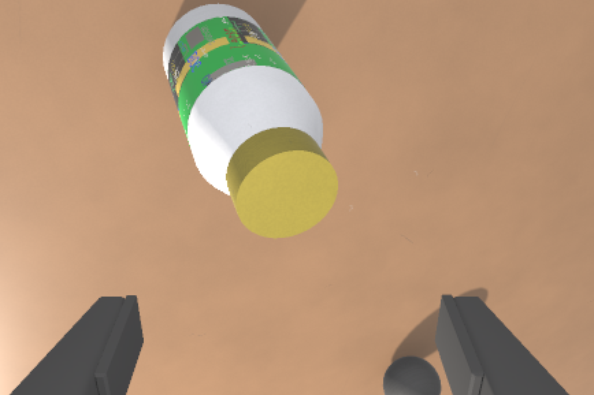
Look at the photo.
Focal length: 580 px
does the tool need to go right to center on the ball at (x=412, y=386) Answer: Yep
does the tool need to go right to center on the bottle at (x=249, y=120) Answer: Nope
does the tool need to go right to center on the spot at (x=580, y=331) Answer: Yep
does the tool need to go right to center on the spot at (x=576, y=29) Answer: Yep
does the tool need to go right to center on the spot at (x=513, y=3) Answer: Yep
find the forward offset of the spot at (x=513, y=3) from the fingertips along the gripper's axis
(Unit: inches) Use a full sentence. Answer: The along-axis distance from the fingertips to the spot at (x=513, y=3) works out to 7.0 inches.
